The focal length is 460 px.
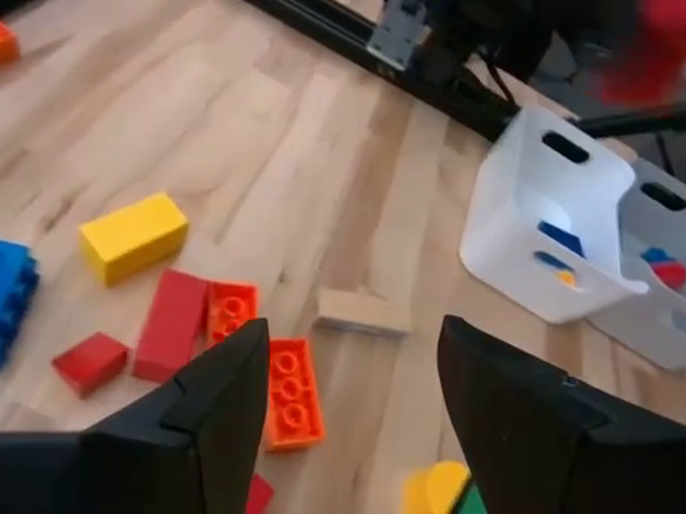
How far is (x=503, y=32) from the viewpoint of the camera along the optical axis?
19.97 inches

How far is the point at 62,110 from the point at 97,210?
98 mm

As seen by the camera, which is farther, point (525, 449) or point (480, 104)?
point (480, 104)

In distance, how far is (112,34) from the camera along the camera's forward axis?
40.5 centimetres

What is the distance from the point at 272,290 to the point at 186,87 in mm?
214

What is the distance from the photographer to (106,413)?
0.807 feet

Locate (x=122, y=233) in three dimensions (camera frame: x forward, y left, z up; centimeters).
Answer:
(27.5, 13.6, 1.5)

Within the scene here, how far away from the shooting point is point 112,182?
32.6 cm

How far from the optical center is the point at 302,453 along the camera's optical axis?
0.28 m

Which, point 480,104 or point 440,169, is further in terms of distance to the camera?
point 480,104

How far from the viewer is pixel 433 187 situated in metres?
0.48

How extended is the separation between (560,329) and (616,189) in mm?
172

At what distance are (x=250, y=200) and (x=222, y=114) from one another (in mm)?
97

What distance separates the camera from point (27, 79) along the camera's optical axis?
1.119 ft

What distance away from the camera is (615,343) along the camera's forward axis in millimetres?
470

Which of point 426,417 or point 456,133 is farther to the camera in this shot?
point 456,133

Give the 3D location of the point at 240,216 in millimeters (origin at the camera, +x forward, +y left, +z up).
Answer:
(359, 81, 32)
